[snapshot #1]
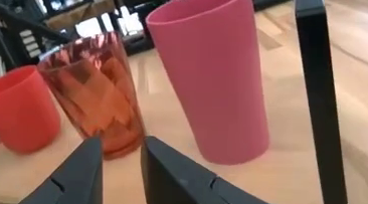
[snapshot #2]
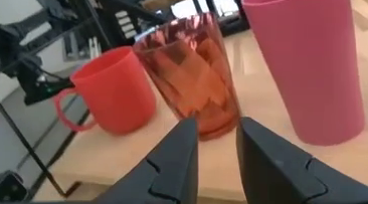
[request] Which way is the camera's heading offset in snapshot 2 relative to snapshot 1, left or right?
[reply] left
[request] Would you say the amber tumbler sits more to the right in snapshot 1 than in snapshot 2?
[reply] no
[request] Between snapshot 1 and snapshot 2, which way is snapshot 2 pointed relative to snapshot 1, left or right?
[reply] left
